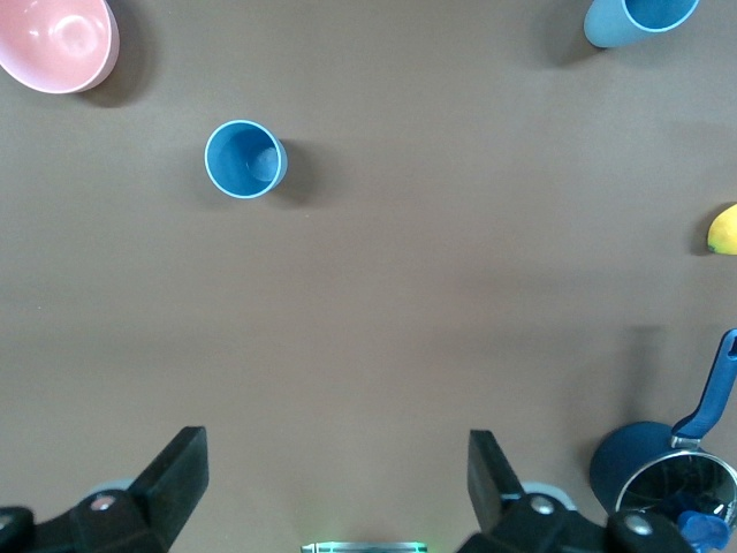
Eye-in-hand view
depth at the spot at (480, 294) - 603 millimetres
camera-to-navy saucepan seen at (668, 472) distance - 583 millimetres
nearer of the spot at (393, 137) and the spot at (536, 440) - the spot at (393, 137)
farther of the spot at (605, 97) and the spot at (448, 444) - the spot at (448, 444)
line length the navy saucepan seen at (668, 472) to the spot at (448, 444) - 288 millimetres
